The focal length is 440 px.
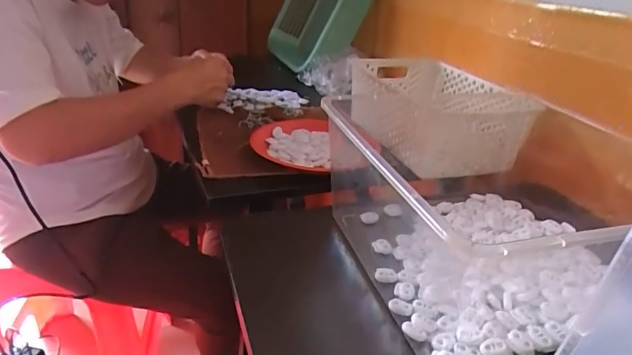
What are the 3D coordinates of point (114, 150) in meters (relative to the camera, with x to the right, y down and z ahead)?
(-0.370, -0.051, 0.806)

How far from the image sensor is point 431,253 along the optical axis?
46.9cm

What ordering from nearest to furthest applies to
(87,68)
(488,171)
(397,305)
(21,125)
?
1. (397,305)
2. (21,125)
3. (488,171)
4. (87,68)

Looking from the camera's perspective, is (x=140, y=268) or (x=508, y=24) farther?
(x=140, y=268)

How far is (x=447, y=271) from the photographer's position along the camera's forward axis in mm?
439

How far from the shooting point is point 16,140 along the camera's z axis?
1.857 ft

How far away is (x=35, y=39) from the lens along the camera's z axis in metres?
0.592

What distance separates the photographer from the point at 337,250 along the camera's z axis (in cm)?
48.9

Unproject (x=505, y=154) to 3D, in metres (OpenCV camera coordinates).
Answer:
(0.280, -0.033, 0.648)

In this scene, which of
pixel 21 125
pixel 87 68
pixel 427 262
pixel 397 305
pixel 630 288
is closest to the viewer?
pixel 630 288

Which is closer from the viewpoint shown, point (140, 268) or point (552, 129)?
point (552, 129)

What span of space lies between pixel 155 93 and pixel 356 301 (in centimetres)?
54.9

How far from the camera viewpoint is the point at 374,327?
0.395 metres

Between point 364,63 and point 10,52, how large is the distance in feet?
1.863

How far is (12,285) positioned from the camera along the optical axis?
2.708 ft

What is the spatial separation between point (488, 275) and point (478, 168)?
0.852 ft

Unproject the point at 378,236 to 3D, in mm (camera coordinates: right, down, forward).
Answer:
(72, 67, 500)

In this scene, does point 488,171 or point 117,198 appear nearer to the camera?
point 488,171

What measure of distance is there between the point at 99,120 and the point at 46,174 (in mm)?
168

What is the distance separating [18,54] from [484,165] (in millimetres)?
659

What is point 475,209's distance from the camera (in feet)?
1.866

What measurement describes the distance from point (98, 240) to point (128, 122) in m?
0.271

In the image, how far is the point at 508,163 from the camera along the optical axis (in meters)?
0.663
